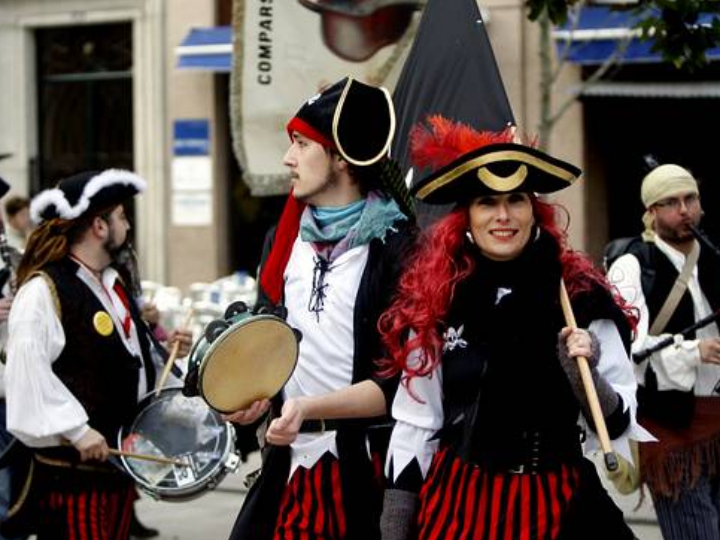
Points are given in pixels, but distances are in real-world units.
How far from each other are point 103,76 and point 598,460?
9269 mm

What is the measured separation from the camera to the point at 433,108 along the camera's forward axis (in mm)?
5584

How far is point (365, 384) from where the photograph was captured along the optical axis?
4360 mm

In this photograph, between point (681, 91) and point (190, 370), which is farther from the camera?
point (681, 91)

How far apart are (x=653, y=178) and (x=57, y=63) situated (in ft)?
41.0

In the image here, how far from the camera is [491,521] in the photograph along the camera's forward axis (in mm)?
3972

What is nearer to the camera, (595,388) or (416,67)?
(595,388)

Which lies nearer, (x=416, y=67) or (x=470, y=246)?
(x=470, y=246)

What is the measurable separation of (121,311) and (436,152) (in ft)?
6.60

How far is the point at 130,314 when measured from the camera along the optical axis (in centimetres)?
588

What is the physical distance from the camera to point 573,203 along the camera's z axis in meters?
14.3

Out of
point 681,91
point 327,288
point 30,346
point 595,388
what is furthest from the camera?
point 681,91

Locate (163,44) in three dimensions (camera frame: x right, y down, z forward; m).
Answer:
(-2.11, -2.42, 16.37)

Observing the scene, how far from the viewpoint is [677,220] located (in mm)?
6108

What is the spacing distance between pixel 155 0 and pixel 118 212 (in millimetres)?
10818

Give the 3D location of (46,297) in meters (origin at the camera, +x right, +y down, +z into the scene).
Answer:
(-1.14, 0.10, 5.54)

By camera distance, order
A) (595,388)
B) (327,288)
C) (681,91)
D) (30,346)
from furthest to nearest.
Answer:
(681,91) > (30,346) > (327,288) > (595,388)

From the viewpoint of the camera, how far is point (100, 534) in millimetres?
5548

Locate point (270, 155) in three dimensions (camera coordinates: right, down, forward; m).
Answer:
(-0.46, -0.59, 7.85)

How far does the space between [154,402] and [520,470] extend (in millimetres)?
2122

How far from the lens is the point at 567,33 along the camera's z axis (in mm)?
13647

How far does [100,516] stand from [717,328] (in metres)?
2.49

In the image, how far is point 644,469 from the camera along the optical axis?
232 inches
